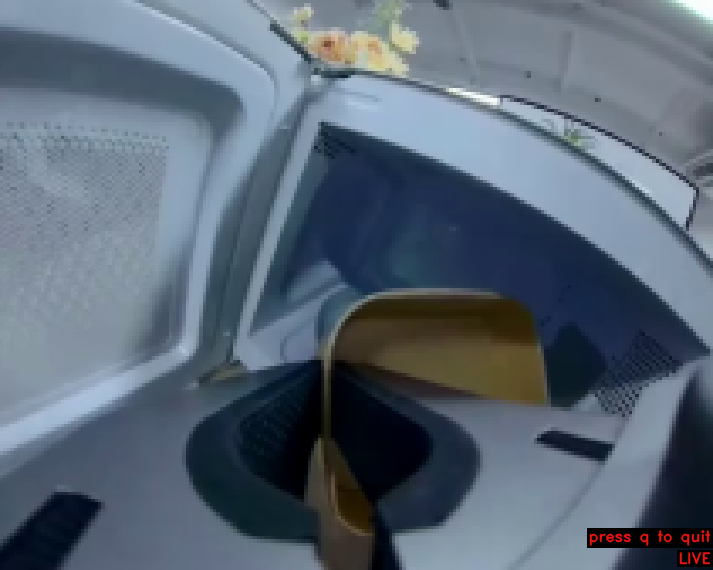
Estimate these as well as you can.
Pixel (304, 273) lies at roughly 10.1 inches from the camera.
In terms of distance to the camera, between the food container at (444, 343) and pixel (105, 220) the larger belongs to the food container at (444, 343).
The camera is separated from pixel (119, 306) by 3.3 inches.
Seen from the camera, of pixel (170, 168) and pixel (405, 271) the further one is pixel (405, 271).
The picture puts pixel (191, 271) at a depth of 4.5 inches.
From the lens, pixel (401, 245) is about 15.1 inches away.
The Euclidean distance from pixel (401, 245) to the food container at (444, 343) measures 9.6 inches.
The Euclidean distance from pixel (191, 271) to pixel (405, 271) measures 13.0 inches.
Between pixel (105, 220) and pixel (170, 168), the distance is 1.3 inches.
